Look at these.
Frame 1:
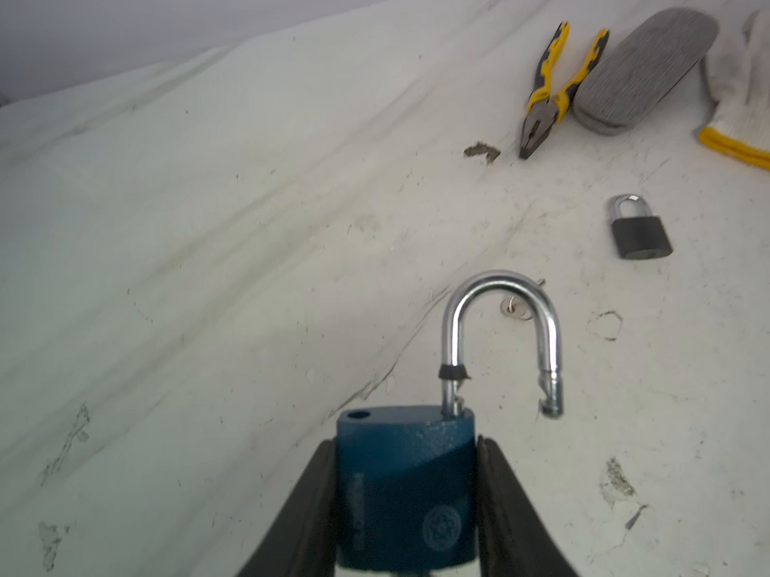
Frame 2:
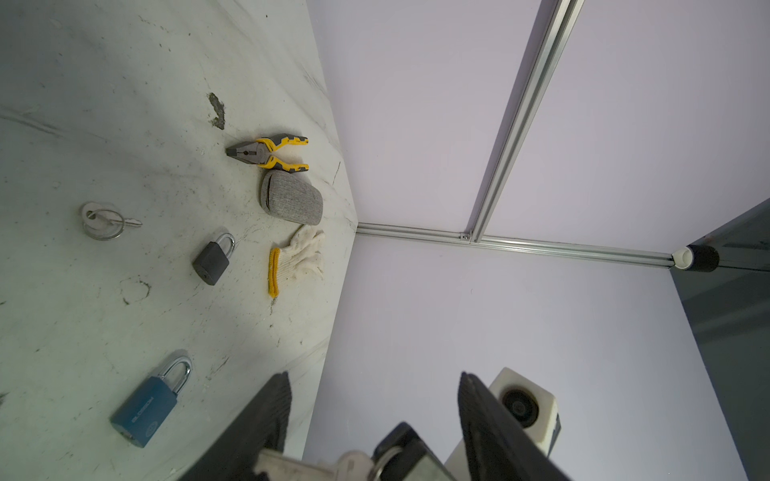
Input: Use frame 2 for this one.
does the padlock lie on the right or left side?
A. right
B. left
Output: B.
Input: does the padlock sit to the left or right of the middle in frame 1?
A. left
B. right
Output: B.
